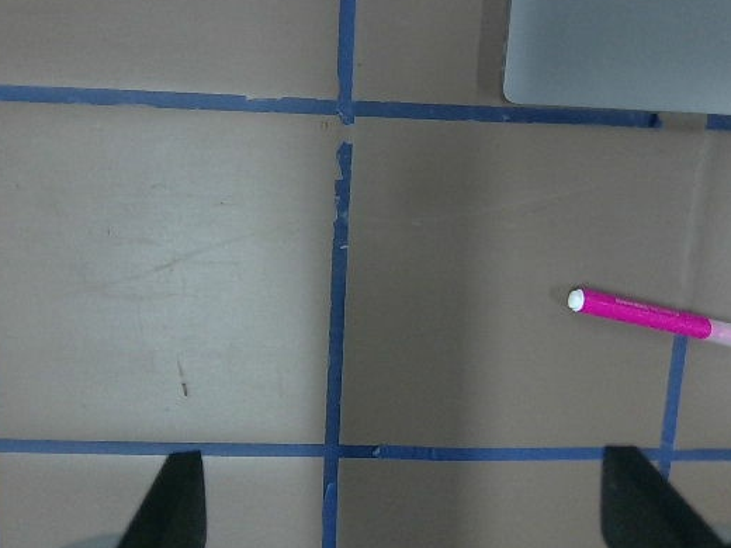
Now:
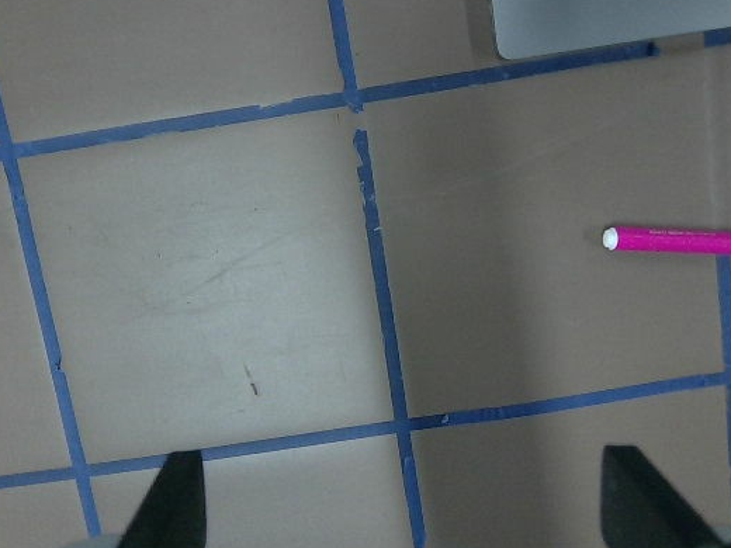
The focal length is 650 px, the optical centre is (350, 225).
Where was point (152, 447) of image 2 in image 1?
[65, 431]
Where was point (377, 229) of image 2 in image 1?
[343, 247]
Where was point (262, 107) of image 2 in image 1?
[248, 99]
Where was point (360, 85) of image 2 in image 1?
[355, 96]
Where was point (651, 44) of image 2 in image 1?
[655, 116]
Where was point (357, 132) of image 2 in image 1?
[343, 144]
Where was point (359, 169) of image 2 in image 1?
[337, 182]
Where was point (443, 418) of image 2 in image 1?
[375, 449]
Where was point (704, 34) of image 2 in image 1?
[708, 117]
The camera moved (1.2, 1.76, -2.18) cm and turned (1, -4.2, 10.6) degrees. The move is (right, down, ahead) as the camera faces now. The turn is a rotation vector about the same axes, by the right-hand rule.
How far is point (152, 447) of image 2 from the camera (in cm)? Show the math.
Same point in image 1: (65, 431)
Lens distortion: small
Without the rotation = (65, 431) rotated by (-1, 4.2, -10.6) degrees = (161, 482)
Parallax in y = 482 - 447 = 35 px
Pixels from centre = 482 - 225 = 257 px
Depth = (focal length * move down - pixels from centre * move ahead) / parallax = (650 * 1.76 - 257 * (-2.18)) / 35 = (1144 - (-560.26)) / 35 = 1704.26 / 35 = 48.7 cm
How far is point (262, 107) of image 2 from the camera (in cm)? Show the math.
Same point in image 1: (248, 99)
Lens distortion: small
Without the rotation = (248, 99) rotated by (-1, 4.2, -10.6) degrees = (276, 128)
Parallax in y = 128 - 107 = 21 px
Pixels from centre = 128 - 225 = -97 px
Depth = (focal length * move down - pixels from centre * move ahead) / parallax = (650 * 1.76 - (-97) * (-2.18)) / 21 = (1144 - 211.46) / 21 = 932.54 / 21 = 44.4 cm
